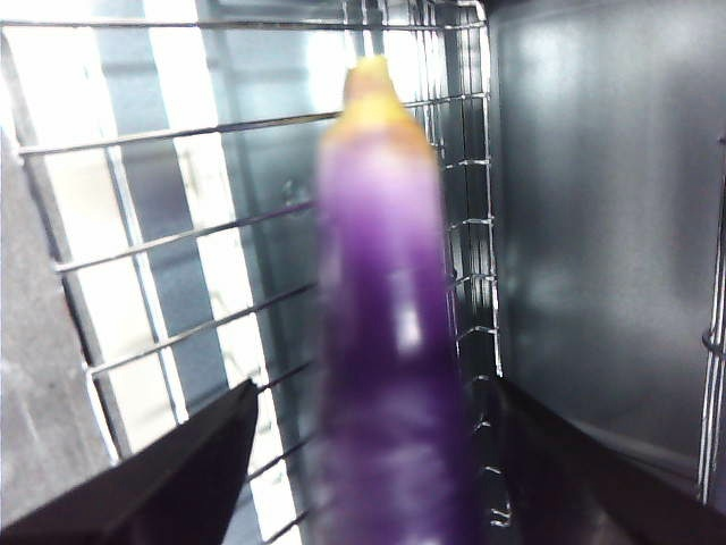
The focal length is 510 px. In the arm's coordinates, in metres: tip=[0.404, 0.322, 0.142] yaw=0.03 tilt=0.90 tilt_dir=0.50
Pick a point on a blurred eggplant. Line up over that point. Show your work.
Blurred eggplant: pixel (391, 341)
Spot straight below the gripper: (160, 343)
Error right in the image ≈ 0.016 m
Error up in the image ≈ 0.011 m
Image right, in the arm's axes = (cos(yaw), sin(yaw)) = (cos(0.03), sin(0.03)) = (1.000, 0.030)
Image up, in the arm's axes = (-sin(yaw), cos(yaw)) = (-0.030, 1.000)
Move = error right × image right + error up × image up = 0.016 × (1.000, 0.030) + 0.011 × (-0.030, 1.000) = (0.016, 0.011) m
Goal = tip + move = (0.404, 0.322) + (0.016, 0.011) = (0.420, 0.333) m
Distance to move = √(0.016² + 0.011²) = 0.019 m
Lined up before moving (within 0.02 m)? 0.019 < 0.02, so yes
